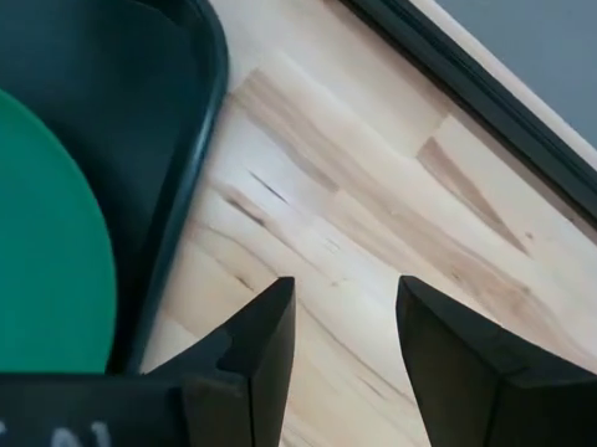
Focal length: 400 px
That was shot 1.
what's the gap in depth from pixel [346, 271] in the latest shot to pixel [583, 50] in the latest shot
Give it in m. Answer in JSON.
{"estimate_m": 0.947}
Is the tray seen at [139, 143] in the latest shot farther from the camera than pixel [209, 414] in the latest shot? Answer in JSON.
{"estimate": true}
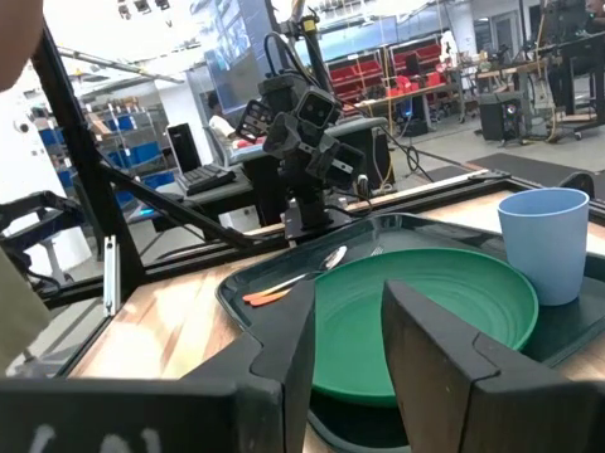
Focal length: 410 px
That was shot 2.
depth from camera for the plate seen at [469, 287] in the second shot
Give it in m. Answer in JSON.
{"estimate_m": 0.425}
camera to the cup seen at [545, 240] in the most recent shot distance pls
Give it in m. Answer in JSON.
{"estimate_m": 0.376}
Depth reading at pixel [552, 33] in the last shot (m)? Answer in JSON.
{"estimate_m": 4.213}
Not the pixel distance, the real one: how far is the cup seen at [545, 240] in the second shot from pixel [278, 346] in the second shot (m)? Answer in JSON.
{"estimate_m": 0.385}
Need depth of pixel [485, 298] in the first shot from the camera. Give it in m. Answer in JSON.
{"estimate_m": 0.272}
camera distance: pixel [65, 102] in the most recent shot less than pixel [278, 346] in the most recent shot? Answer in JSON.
{"estimate": false}
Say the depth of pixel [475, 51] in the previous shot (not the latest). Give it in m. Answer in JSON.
{"estimate_m": 0.267}
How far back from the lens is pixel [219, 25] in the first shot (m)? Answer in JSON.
{"estimate_m": 0.240}
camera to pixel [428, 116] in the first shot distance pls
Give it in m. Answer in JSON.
{"estimate_m": 0.273}
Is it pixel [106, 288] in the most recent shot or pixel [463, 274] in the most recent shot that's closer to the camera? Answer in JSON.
{"estimate": "pixel [463, 274] in the most recent shot"}
